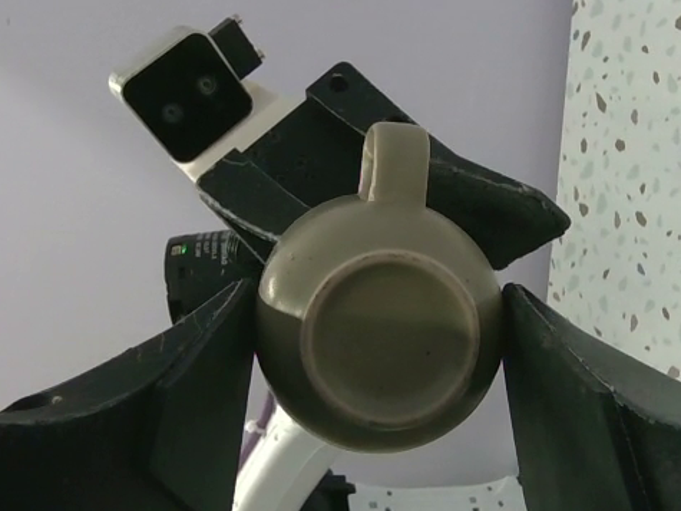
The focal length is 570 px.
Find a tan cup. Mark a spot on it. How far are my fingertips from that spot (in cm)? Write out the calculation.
Where the fingertips would meet: at (380, 294), depth ~ 14.9 cm
Tan cup: at (379, 346), depth ~ 12.2 cm
Forward = object depth - fingertip depth = 12.2 - 14.9 = -2.7 cm
Right of the fingertips ~ 0.0 cm
Down from the fingertips ~ 0.8 cm
Distance = sqrt(forward**2 + right**2 + down**2) = sqrt((-2.7)**2 + 0.0**2 + 0.8**2) = 2.8 cm
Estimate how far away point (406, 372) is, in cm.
12.3
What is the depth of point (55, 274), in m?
0.71
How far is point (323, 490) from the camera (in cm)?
50.8
